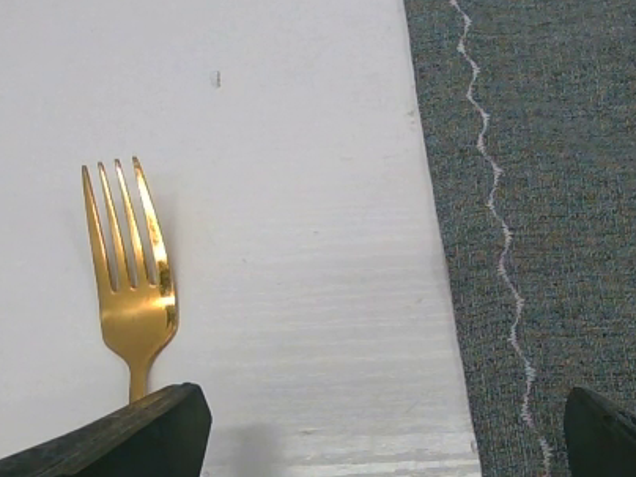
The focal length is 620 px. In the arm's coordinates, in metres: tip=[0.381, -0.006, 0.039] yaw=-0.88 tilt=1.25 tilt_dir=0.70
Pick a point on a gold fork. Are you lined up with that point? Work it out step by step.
Gold fork: at (137, 306)
Spot straight below the gripper: (390, 423)
Offset right in the image ≈ -0.079 m
Offset up in the image ≈ 0.035 m
Image right, in the arm's axes = (cos(yaw), sin(yaw)) = (cos(-0.88), sin(-0.88)) = (0.637, -0.771)
Image up, in the arm's axes = (-sin(yaw), cos(yaw)) = (0.771, 0.637)
Move = offset right × image right + offset up × image up = -0.079 × (0.637, -0.771) + 0.035 × (0.771, 0.637) = (-0.023, 0.083) m
Goal = tip + move = (0.381, -0.006) + (-0.023, 0.083) = (0.358, 0.077) m
Length of the move = √((-0.023)² + 0.083²) = 0.086 m
Lined up (within 0.02 m)? 0.086 ≥ 0.02, so no
